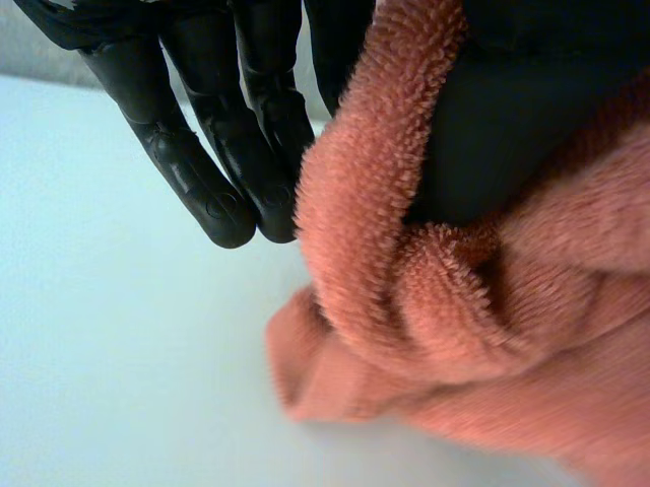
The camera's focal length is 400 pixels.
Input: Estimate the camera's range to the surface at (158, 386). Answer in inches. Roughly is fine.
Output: 10 in from the camera.
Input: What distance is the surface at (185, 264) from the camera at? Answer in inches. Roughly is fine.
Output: Estimated at 12 in.
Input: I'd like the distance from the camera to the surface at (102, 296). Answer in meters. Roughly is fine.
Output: 0.28 m, roughly.
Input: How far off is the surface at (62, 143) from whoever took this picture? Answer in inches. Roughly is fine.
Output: Roughly 15 in.
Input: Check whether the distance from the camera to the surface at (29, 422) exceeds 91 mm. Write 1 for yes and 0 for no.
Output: 1
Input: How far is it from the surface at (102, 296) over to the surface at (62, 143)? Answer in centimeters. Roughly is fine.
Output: Straight line: 18 cm.
